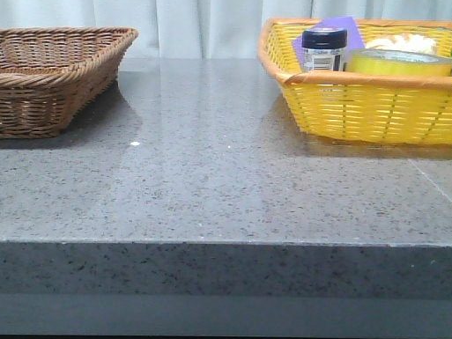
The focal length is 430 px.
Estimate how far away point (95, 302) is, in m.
0.294
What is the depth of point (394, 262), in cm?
25.4
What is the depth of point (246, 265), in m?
0.257
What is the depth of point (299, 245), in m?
0.251
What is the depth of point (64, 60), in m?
0.659
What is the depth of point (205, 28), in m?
0.841
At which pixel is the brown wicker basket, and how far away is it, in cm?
(78, 61), 65.8 cm
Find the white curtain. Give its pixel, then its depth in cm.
(170, 14), 80.0 cm
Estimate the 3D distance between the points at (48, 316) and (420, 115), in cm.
31.9
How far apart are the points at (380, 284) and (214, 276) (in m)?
0.099
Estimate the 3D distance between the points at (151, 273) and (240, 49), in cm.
66.4
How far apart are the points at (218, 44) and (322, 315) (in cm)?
63.9
